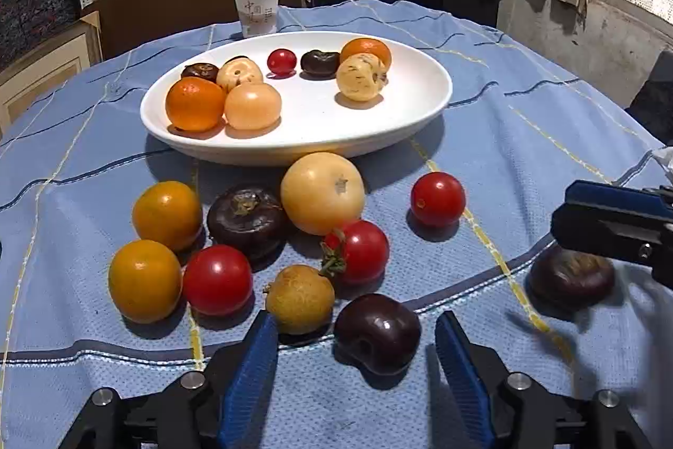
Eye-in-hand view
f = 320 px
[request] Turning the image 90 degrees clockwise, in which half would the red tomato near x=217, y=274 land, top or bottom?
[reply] top
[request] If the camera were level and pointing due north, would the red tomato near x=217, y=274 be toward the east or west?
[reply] west
